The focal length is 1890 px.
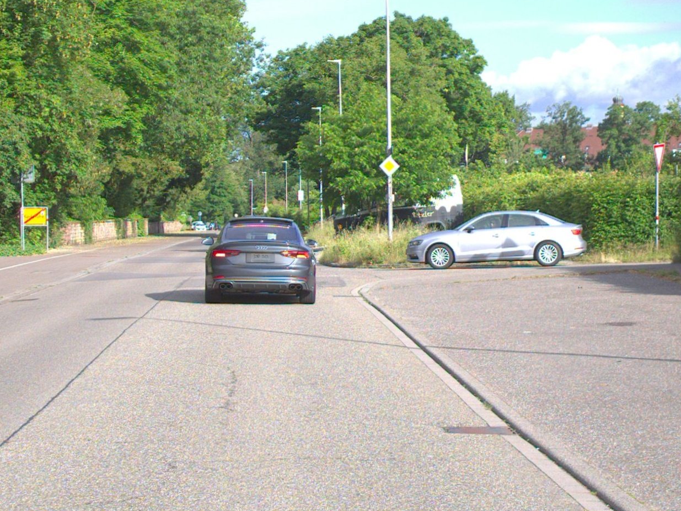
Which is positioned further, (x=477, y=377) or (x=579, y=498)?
(x=477, y=377)

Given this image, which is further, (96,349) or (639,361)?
(96,349)

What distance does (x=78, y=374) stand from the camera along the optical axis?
18.6m

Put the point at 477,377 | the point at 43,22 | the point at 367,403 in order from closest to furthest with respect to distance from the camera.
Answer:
the point at 367,403 < the point at 477,377 < the point at 43,22

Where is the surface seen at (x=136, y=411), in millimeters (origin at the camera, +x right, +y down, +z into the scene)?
(-1644, 1246, 15210)

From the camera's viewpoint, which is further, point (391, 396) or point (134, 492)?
point (391, 396)

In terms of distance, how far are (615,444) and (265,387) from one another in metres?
4.95

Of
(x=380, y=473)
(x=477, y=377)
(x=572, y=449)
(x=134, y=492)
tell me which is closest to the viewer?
(x=134, y=492)

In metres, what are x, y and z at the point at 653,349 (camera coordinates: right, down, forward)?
(3.40, 1.01, 20.61)

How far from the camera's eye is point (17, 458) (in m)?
12.3

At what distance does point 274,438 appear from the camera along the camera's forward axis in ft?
44.2

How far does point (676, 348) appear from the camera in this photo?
2045 centimetres

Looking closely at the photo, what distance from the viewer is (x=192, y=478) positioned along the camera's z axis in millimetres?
11293

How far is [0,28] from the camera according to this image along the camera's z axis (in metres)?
67.9

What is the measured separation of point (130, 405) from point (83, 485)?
4705 millimetres

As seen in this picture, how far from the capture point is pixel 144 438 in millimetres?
13370

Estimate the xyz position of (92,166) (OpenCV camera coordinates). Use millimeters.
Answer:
(-9757, -3472, 74070)

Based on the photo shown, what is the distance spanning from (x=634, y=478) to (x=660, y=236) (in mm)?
38084

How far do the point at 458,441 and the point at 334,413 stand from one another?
5.64ft

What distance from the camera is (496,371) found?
1900 cm

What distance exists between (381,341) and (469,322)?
3.36m

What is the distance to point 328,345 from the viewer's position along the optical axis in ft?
75.1

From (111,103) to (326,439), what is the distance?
63845mm
